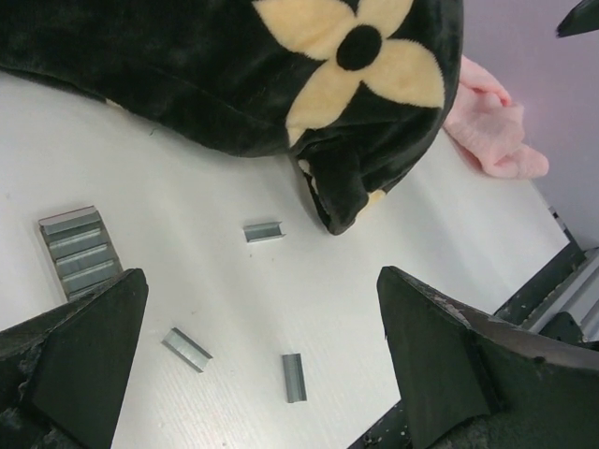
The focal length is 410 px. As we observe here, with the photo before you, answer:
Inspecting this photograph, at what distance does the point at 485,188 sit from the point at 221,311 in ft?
1.34

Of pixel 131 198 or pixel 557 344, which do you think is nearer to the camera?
pixel 557 344

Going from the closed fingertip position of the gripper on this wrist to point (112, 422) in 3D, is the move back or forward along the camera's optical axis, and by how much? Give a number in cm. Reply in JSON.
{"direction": "back", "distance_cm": 3.8}

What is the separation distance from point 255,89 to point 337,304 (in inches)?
7.78

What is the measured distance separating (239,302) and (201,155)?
13.5 cm

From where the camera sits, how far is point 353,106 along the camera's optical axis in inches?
12.38

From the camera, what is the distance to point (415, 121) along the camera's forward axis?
1.067 feet

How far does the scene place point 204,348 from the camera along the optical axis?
0.29m

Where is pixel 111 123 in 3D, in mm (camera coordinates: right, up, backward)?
(-157, 84, -325)

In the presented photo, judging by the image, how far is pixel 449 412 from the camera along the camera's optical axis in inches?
3.77

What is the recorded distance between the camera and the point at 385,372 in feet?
1.20

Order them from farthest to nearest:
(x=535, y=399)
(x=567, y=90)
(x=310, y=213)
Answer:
1. (x=567, y=90)
2. (x=310, y=213)
3. (x=535, y=399)

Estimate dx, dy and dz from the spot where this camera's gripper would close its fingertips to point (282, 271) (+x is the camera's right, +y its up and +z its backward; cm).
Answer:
(-0.2, -2.2, -20.5)

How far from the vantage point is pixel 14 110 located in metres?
0.29

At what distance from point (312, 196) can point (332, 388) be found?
17.7cm

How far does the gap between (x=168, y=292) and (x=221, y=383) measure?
7.8 cm

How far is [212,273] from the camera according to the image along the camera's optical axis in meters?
0.32

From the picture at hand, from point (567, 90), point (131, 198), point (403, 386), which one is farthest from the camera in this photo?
point (567, 90)

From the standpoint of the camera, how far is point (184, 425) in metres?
0.27

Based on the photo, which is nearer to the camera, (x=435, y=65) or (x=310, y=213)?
(x=435, y=65)

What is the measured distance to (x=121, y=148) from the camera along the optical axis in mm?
321

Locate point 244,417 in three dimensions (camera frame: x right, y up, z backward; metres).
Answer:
(-0.040, -0.141, -0.291)

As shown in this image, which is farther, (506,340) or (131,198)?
(131,198)

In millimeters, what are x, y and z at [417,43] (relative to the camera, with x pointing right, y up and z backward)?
(86, 132, -302)

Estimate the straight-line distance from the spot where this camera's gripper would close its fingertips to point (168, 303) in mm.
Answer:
172

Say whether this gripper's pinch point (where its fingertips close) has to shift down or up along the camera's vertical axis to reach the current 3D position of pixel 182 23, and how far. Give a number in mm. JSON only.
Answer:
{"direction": "up", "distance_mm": 155}

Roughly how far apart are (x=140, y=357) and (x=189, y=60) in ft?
0.71
